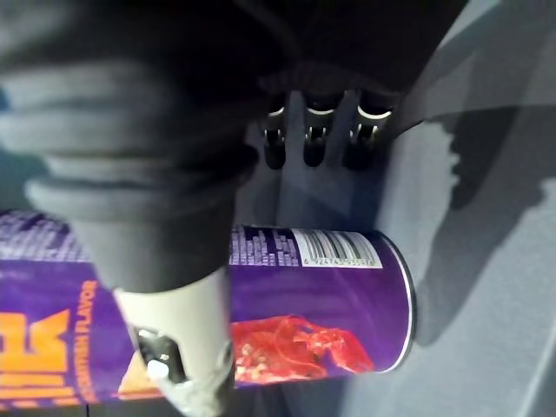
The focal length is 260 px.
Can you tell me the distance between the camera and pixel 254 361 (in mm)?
105

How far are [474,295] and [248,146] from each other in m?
0.108

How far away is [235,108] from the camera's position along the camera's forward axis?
4.9 centimetres

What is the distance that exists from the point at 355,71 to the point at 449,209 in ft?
0.276

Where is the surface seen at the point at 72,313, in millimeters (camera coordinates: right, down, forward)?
(-67, 32, 89)

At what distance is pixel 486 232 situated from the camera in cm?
10.1

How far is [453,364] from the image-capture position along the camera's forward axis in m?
0.113

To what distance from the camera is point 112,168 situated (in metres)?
0.046

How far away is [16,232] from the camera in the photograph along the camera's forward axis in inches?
3.86

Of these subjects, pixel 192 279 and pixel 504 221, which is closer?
pixel 192 279

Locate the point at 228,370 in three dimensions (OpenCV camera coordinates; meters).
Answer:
(-0.014, 0.049, 0.085)

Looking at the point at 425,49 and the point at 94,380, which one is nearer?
the point at 425,49

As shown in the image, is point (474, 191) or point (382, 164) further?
point (382, 164)

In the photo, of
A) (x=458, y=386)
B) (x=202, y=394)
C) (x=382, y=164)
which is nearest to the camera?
(x=202, y=394)

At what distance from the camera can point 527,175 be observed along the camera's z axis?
3.49 inches

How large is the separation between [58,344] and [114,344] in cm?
1.7

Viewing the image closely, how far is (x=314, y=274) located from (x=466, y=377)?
0.074m

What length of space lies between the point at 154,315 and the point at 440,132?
13.6 cm

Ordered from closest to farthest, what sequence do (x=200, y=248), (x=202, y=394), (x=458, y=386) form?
(x=200, y=248), (x=202, y=394), (x=458, y=386)

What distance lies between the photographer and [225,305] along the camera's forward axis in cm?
7.5

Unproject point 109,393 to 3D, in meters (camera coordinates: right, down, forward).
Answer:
(-0.057, 0.062, 0.093)

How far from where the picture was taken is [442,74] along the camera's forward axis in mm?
120
